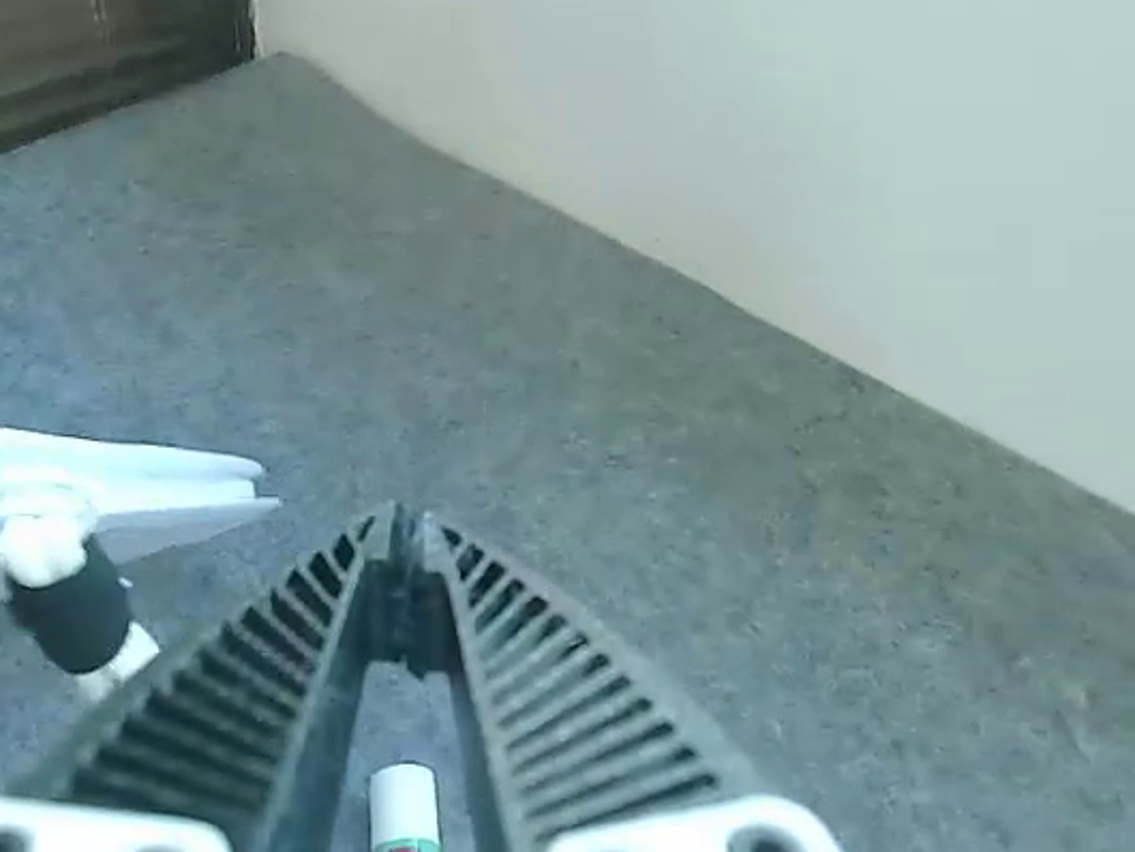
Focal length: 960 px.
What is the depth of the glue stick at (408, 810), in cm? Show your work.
Physical span ≈ 2.0 cm
Edge pixels: (369, 810), (437, 810)
Span in the image = 437 - 369 = 68 px
Distance = focal length * physical span / span in the image = 960 * 2.0 / 68 = 28.2 cm
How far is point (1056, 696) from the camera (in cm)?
33.3
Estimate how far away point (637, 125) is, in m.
0.466
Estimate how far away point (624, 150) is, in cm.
48.0
